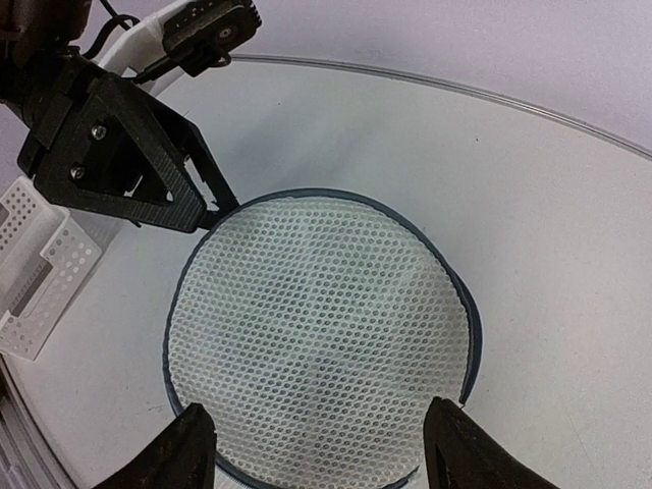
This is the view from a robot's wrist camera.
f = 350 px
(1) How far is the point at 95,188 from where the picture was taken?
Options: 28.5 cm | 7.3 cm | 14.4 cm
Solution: 14.4 cm
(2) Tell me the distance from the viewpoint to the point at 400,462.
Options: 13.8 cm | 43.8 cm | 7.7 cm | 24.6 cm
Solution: 13.8 cm
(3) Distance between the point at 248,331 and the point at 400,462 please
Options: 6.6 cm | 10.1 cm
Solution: 10.1 cm
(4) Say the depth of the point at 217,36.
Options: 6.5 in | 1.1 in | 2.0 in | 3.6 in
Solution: 6.5 in
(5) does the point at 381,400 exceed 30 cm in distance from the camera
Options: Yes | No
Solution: No
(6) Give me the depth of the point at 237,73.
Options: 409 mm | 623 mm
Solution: 623 mm
